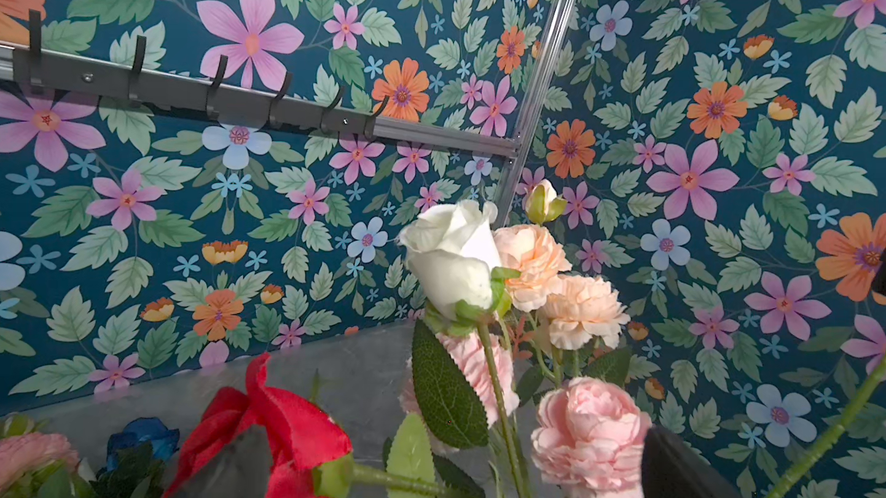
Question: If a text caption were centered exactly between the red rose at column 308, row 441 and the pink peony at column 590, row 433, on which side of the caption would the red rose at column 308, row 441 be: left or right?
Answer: left

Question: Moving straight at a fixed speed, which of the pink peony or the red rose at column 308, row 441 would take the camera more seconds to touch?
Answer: the pink peony

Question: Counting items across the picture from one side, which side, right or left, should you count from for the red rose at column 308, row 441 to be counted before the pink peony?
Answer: left

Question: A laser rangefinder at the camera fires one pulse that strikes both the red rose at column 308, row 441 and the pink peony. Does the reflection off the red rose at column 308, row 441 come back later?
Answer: no

